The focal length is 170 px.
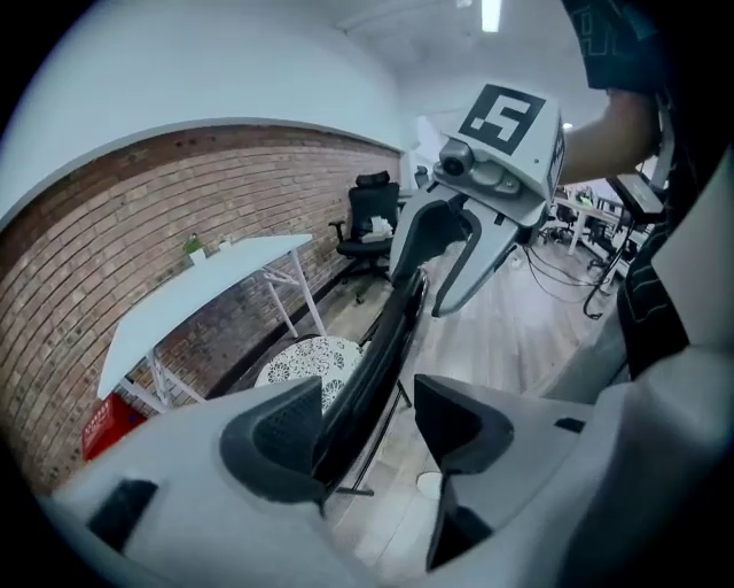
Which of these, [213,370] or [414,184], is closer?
[213,370]

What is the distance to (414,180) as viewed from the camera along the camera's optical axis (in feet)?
9.685

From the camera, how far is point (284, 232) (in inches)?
45.76

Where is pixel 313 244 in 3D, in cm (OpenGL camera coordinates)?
(-45.9, 40.2, -143.3)

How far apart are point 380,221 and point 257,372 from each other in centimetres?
153.9

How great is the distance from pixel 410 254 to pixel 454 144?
106mm

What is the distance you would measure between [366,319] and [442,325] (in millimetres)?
560

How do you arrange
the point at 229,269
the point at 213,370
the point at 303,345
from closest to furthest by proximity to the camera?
the point at 229,269 < the point at 303,345 < the point at 213,370

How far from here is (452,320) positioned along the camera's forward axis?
3.808 ft

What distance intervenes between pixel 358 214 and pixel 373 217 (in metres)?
0.252

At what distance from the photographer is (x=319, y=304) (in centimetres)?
155.2

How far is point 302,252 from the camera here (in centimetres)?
134.3

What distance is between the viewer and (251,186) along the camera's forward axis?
86.5cm

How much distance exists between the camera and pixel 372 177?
1.611 metres

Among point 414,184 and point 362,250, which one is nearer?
point 362,250

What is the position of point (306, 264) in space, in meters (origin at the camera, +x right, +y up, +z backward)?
(-0.506, 0.218, -1.408)

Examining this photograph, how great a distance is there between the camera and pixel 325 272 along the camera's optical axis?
5.350ft

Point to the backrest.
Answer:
(377, 357)
